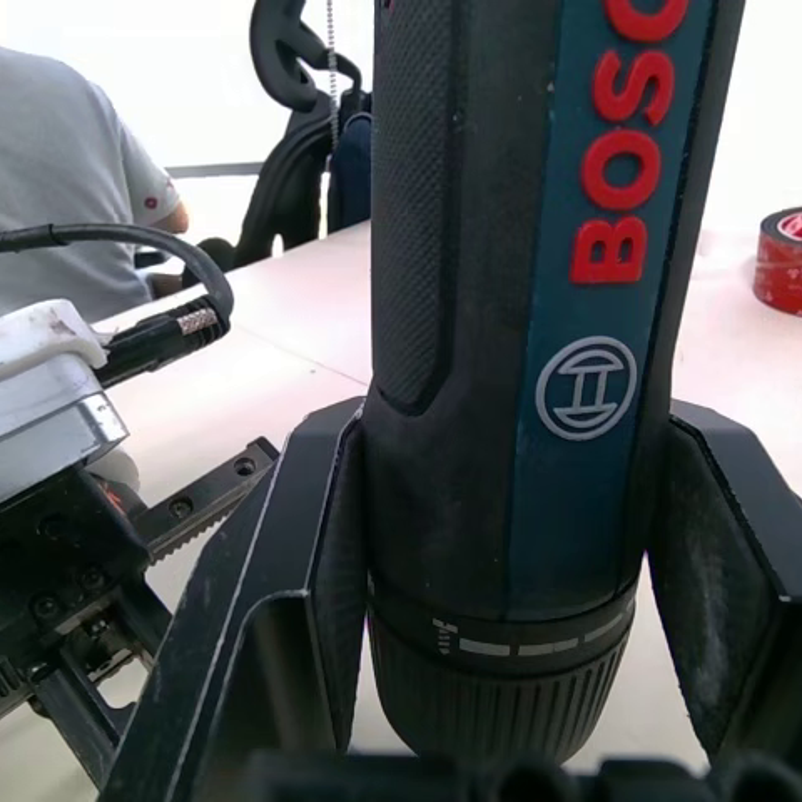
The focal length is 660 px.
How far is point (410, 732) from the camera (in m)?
0.09
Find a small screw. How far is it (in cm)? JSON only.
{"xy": [45, 609], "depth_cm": 13.7}
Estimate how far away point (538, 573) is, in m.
0.07
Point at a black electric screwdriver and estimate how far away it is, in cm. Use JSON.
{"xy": [547, 129], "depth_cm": 5.8}
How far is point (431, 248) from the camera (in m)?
0.06
